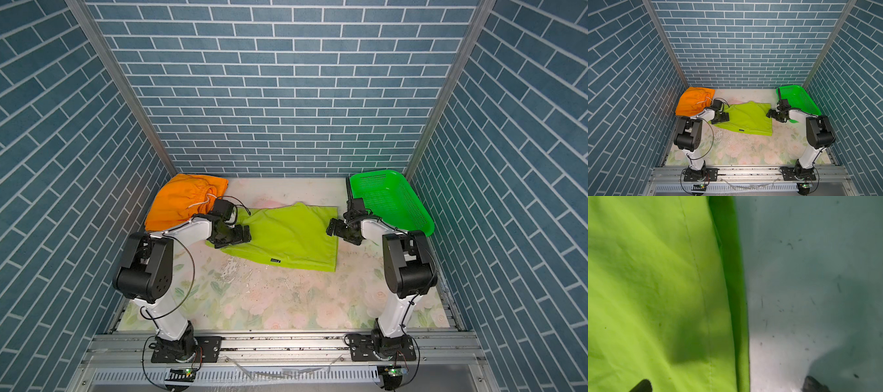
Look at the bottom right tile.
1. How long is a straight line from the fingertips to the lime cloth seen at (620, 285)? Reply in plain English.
0.096 m.
